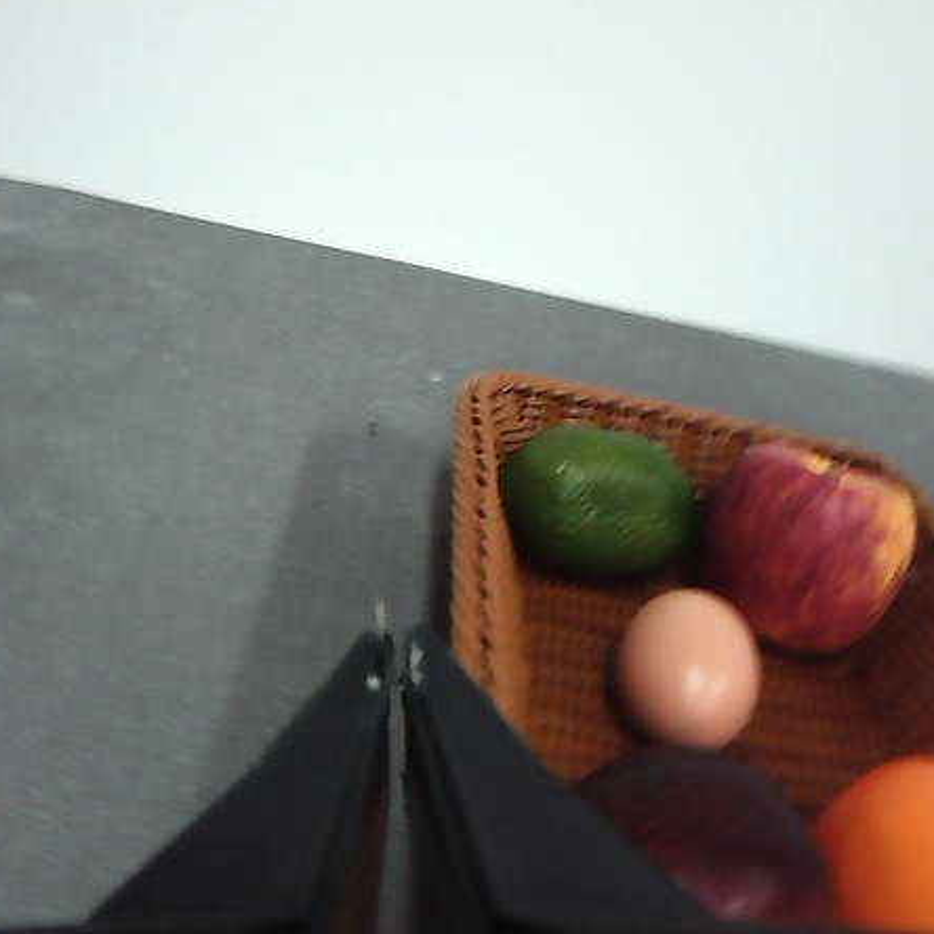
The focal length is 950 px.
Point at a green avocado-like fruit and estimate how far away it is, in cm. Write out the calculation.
Position in the image: (598, 497)
Edges: (598, 428), (598, 577)
Apparent size = 577 - 428 = 149 px
Physical size ≈ 5.8 cm
Distance = focal length × physical size / apparent size = 950 × 5.8 / 149 = 37.0 cm
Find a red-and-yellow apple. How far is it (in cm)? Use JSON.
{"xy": [810, 541], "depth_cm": 33.6}
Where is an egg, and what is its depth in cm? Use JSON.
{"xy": [688, 665], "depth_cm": 29.1}
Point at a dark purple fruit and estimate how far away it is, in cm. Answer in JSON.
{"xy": [705, 829], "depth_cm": 20.5}
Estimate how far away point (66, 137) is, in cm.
72.0
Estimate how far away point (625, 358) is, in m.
0.65
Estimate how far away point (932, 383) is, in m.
0.75
